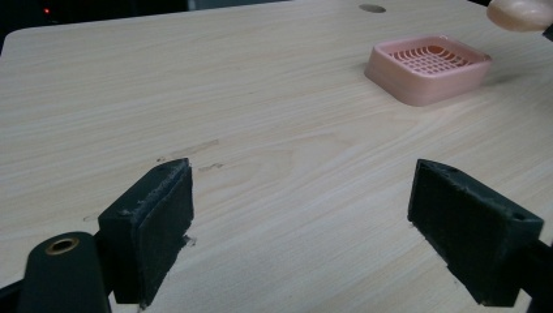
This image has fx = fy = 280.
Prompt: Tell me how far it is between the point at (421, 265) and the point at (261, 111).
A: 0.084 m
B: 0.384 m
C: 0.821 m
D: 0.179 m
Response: D: 0.179 m

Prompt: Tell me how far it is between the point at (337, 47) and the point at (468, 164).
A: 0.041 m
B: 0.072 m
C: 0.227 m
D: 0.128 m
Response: C: 0.227 m

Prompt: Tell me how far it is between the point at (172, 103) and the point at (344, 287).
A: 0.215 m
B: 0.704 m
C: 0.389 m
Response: A: 0.215 m

